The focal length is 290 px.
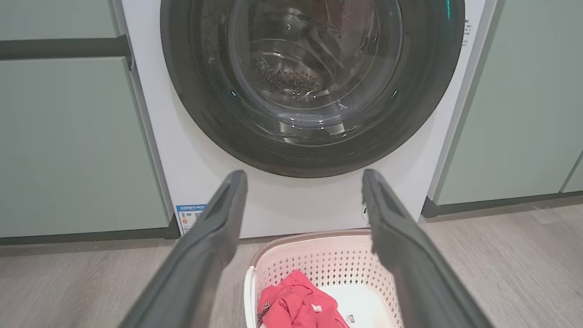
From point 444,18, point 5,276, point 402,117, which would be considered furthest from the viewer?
point 5,276

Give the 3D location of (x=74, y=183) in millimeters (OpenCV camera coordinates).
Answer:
(-430, 37, 617)

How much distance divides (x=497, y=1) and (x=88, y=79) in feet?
2.35

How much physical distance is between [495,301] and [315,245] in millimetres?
416

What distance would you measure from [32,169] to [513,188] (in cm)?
111.3

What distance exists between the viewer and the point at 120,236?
754mm

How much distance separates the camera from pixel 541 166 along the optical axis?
2.379ft

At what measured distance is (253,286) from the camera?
508 millimetres

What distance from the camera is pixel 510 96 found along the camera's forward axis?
23.12 inches

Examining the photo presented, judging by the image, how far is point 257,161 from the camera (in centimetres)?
57.8

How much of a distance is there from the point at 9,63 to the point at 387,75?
63.0cm

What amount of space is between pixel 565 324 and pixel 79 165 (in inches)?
40.58

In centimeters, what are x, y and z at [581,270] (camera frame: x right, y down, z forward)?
(72.0, 27.0, 67.3)

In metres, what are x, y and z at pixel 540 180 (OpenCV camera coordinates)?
(0.685, 0.047, 0.756)

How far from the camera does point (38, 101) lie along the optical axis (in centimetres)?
51.2

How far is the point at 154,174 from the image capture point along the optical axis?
622mm

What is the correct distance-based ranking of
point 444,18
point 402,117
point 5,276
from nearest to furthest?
point 444,18
point 402,117
point 5,276

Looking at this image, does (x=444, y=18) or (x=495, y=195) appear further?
(x=495, y=195)

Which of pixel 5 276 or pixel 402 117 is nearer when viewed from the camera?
pixel 402 117

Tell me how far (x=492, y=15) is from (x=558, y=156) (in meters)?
0.47

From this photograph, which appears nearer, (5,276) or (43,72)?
(43,72)

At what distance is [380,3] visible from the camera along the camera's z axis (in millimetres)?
462

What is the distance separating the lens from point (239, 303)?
2.121ft
